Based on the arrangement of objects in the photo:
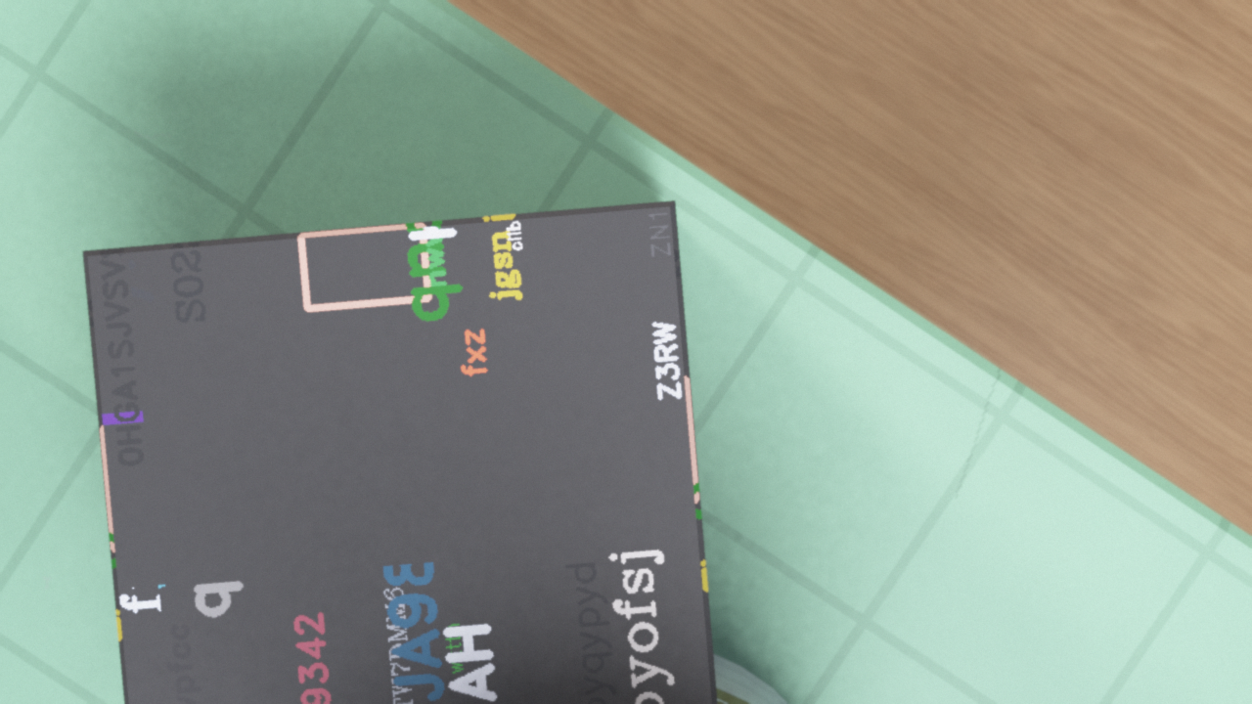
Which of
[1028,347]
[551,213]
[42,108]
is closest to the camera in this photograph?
[551,213]

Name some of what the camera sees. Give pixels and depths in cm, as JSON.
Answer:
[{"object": "box", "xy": [405, 463], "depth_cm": 37.1}]

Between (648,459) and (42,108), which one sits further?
(42,108)

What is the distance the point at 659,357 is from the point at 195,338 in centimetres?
6.2

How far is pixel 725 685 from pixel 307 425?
0.115 m

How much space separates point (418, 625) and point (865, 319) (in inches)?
5.60

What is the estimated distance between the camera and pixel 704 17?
140.8cm

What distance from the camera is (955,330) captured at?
4.640 ft

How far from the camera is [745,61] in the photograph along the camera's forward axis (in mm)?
1409

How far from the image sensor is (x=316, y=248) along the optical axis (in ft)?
1.215

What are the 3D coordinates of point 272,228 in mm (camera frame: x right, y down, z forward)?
(-62, -22, 488)

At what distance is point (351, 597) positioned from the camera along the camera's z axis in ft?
1.221

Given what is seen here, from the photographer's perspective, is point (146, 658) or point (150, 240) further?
point (150, 240)

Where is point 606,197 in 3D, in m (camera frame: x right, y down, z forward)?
(-0.003, -0.027, 0.488)

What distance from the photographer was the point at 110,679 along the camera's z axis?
492mm

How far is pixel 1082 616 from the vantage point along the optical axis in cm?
49.0

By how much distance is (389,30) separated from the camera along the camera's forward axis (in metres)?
0.487
